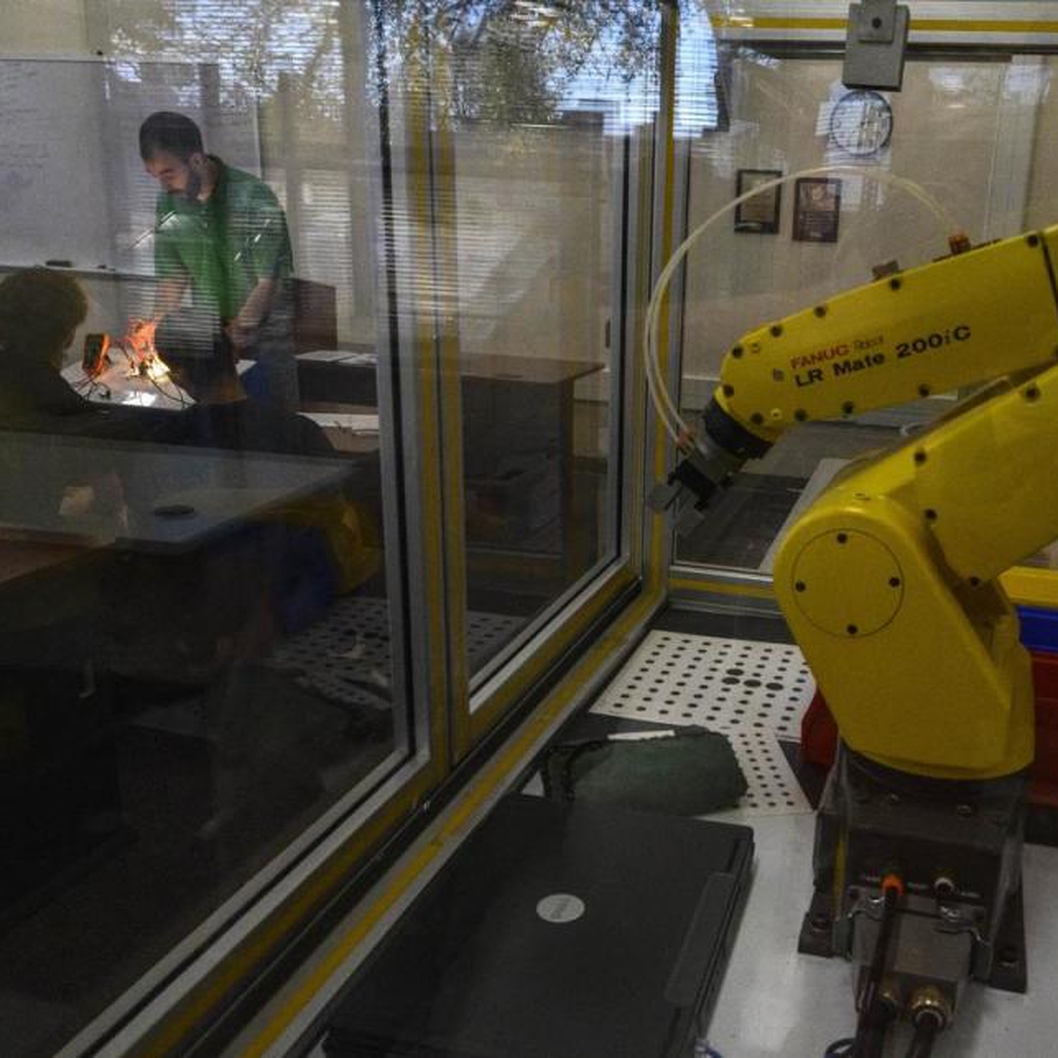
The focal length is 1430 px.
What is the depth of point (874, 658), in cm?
126.5
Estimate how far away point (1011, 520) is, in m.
1.216
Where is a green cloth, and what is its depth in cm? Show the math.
Pixel: (649, 772)
Edge pixels: (542, 772), (742, 774)
Span in the image = √((742 − 542)² + (774 − 772)²) = 200 px
Real span ≈ 21.8 cm
Depth = focal length × real span / span in the image = 1430 × 21.8 / 200 = 155.9 cm
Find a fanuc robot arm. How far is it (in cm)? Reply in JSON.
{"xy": [963, 515], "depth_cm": 123.0}
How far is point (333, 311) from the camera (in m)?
1.381
